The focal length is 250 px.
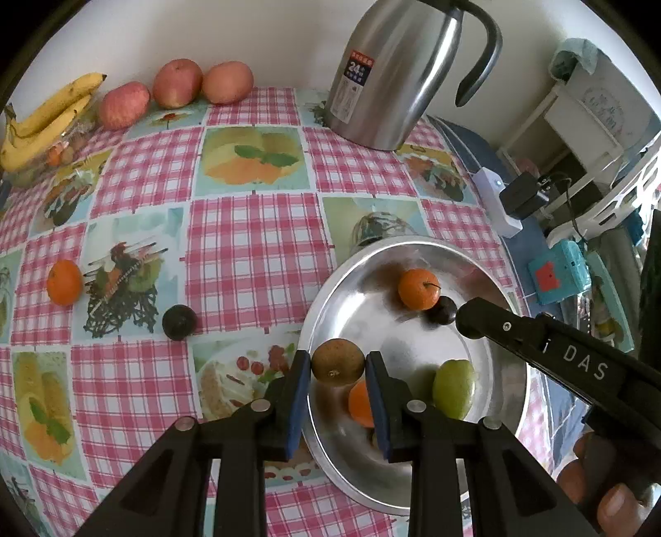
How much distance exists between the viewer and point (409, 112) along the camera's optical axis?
9.47 inches

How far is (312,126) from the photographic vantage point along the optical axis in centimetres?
27.7

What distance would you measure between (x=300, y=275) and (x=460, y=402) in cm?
16.0

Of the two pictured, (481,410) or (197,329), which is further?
(481,410)

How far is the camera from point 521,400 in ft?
0.600

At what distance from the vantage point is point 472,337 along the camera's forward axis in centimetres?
15.3

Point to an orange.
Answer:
(64, 281)

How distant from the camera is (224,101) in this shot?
0.246m

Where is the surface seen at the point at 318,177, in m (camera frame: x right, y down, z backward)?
(-0.017, -0.115, -0.240)

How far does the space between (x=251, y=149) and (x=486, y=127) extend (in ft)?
1.768

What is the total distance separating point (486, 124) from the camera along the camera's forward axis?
1.363 ft

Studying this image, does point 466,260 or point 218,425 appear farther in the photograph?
point 466,260

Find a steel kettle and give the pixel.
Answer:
[391, 70]

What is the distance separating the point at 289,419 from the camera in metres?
0.076

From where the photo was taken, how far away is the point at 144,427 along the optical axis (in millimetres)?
124

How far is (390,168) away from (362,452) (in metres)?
0.300

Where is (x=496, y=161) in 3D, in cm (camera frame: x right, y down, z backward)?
(35.3, -28.2, -41.7)

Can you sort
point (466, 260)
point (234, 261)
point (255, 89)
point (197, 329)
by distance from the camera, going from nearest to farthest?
point (197, 329) → point (234, 261) → point (466, 260) → point (255, 89)

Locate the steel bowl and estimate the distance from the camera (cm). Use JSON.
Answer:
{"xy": [504, 386], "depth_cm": 20.5}

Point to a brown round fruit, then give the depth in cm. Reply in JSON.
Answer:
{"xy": [338, 362], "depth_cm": 11.4}

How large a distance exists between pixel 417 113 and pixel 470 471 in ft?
1.131
